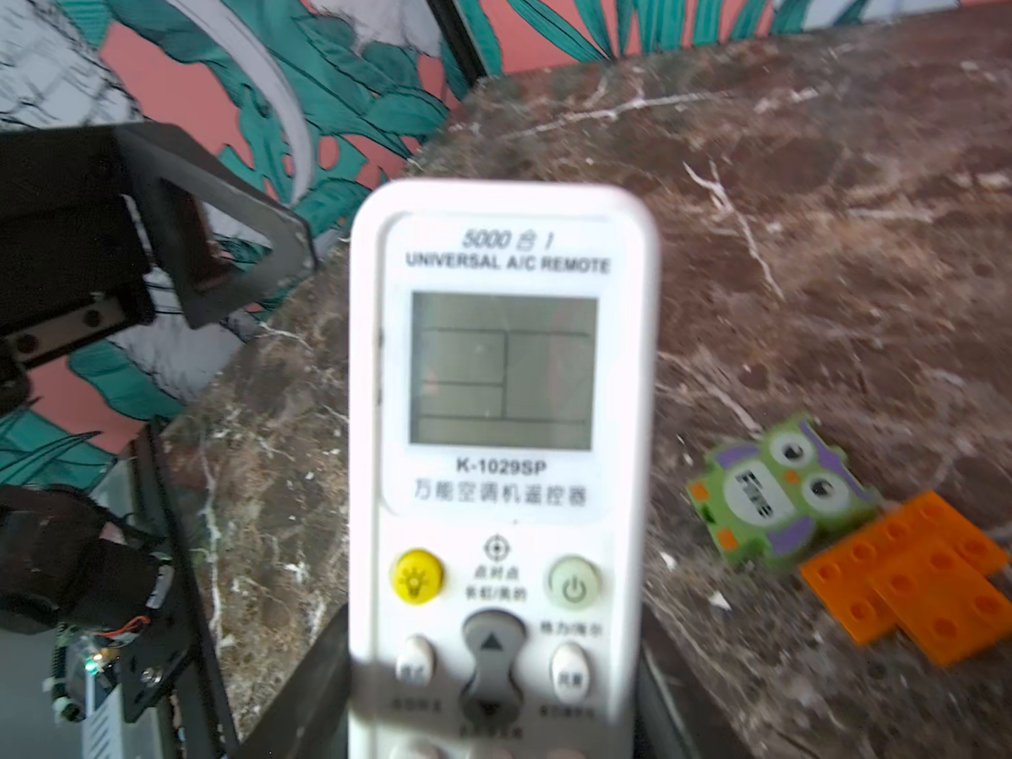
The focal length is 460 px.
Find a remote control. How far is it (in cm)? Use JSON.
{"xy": [503, 276], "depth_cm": 6.9}
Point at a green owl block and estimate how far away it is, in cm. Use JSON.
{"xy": [781, 498], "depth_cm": 21.4}
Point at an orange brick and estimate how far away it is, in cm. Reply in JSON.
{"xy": [944, 600], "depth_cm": 16.9}
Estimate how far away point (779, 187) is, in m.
0.337
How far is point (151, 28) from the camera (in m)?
0.539
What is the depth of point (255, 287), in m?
0.152
